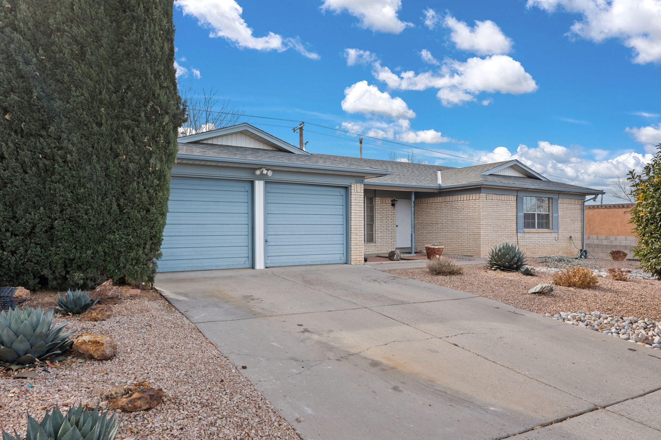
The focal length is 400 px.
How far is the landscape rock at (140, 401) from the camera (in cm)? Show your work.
Opposite edges: (109, 406), (164, 393)
True size ≈ 39.1 cm
Size in the image = sqrt((164 - 109)^2 + (406 - 393)^2) = 57 px
Depth = focal length * true size / size in the image = 400 * 39.1 / 57 = 274.4 cm
